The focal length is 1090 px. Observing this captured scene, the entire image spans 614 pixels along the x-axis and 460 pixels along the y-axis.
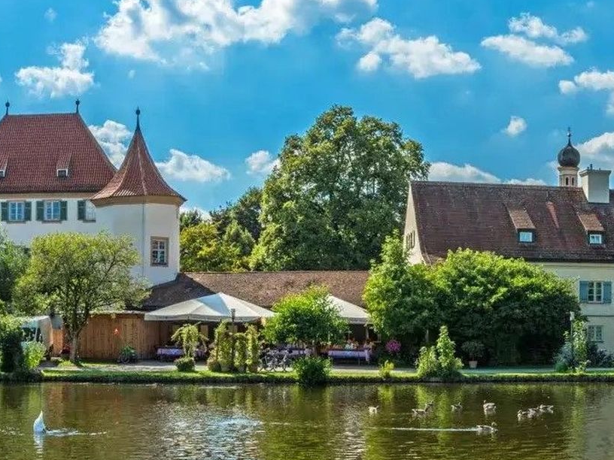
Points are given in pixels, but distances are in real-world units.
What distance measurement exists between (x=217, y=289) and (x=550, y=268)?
16020 mm

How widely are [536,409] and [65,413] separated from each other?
12.5 metres

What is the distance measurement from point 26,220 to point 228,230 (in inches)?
805

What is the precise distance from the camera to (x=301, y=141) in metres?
64.4

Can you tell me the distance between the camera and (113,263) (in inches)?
1744

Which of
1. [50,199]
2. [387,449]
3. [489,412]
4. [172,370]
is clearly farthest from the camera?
[50,199]

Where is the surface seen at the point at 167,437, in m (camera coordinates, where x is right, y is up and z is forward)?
(-3.05, -4.53, 23.62)

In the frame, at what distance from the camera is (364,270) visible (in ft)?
193

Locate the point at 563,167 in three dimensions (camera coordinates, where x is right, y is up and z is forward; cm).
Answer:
(1487, 359, 6467)

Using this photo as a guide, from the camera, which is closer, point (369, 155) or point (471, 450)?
point (471, 450)

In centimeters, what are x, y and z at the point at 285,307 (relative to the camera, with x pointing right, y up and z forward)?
(-86, -313, 4390)

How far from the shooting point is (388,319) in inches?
1779

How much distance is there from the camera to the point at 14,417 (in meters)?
27.1

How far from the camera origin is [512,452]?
22387 mm

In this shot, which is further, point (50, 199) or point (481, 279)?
point (50, 199)

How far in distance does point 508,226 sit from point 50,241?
75.5 feet

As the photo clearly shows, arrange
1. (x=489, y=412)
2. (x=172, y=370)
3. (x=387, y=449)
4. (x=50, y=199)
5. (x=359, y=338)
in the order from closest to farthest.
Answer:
(x=387, y=449) → (x=489, y=412) → (x=172, y=370) → (x=359, y=338) → (x=50, y=199)

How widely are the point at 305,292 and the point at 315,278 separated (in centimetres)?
521

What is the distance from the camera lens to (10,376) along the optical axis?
127 ft

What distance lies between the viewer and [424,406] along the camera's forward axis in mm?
30605

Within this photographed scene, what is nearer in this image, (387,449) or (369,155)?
(387,449)

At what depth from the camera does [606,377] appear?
4145 centimetres

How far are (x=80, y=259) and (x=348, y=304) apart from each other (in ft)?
39.1
